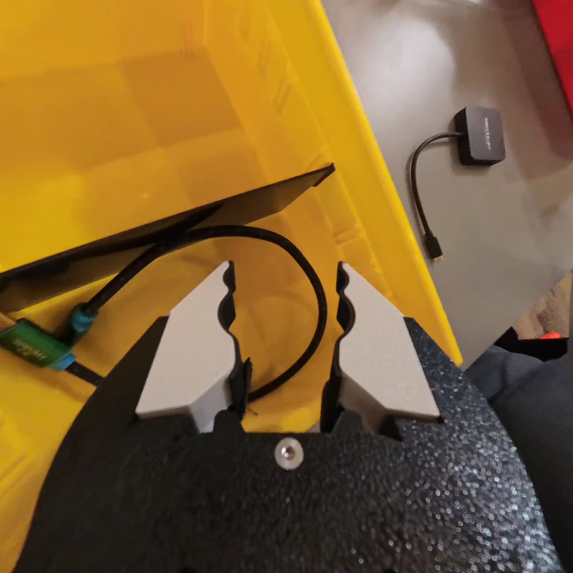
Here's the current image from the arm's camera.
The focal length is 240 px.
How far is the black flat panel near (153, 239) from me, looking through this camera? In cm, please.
about 12.3 cm
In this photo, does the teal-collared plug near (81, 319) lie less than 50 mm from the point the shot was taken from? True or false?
false
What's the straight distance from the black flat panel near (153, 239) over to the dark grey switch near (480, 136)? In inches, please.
about 14.0 in
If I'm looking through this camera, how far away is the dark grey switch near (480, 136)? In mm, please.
about 273 mm
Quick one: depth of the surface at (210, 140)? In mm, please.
about 190 mm
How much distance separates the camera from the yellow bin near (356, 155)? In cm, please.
about 12.3 cm
